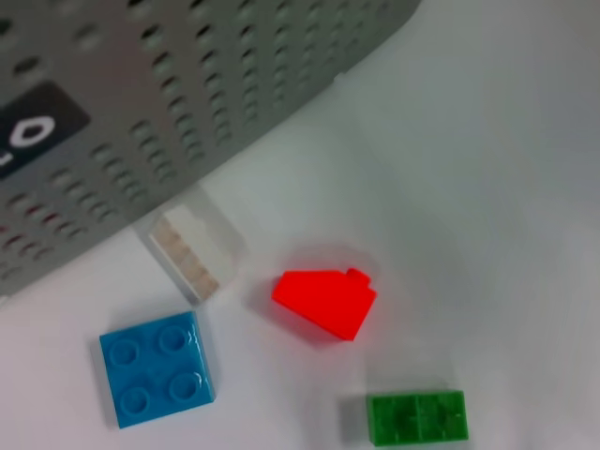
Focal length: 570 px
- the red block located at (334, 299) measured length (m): 0.029
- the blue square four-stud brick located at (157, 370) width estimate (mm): 31
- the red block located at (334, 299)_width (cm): 1.9
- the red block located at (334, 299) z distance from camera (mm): 190
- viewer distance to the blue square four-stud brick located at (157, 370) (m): 0.187
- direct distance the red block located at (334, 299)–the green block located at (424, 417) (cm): 4.9
